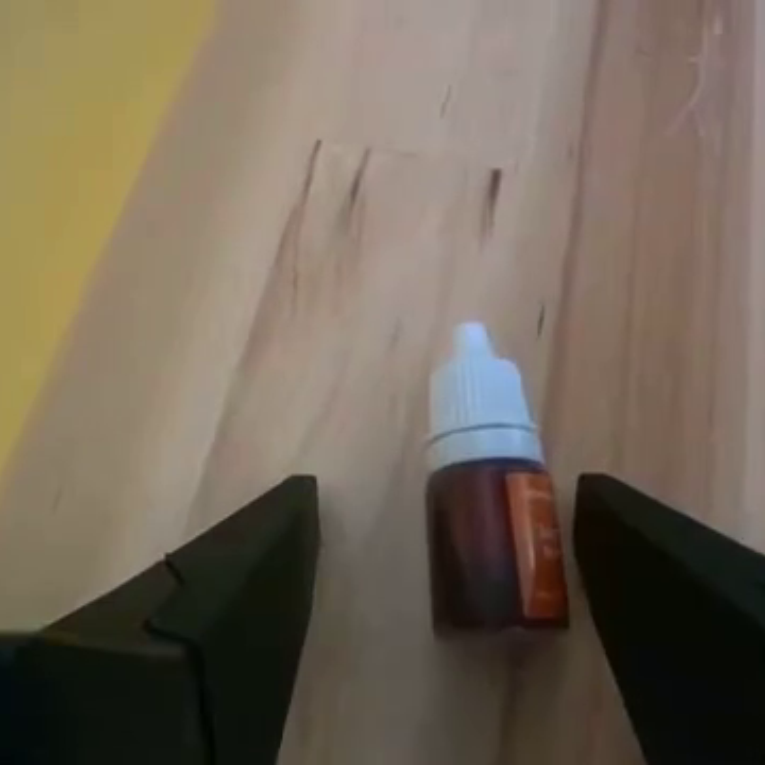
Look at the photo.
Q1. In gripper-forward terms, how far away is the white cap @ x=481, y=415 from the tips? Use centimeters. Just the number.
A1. 0.6

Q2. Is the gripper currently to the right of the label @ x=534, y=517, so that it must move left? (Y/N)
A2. N.

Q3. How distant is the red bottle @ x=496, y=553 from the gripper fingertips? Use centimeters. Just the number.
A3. 1.4

